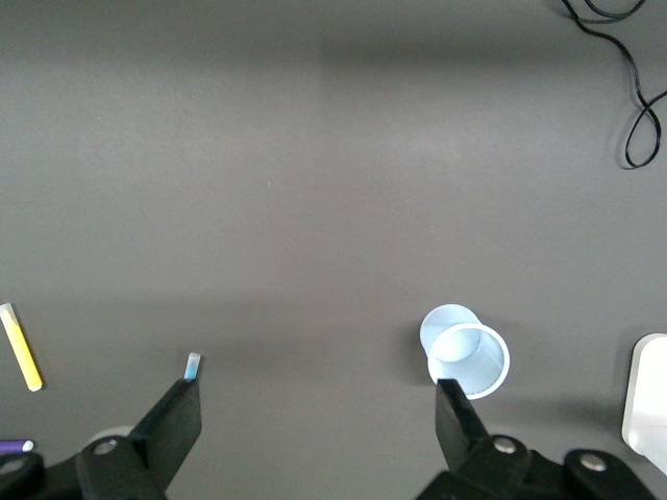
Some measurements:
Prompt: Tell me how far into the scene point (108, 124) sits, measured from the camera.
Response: about 20.6 in

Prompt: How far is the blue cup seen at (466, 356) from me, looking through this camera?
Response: about 21.3 in

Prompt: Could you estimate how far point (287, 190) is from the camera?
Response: about 20.7 in

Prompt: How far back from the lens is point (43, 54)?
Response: about 20.2 in

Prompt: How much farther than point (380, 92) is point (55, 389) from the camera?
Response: about 3.3 in

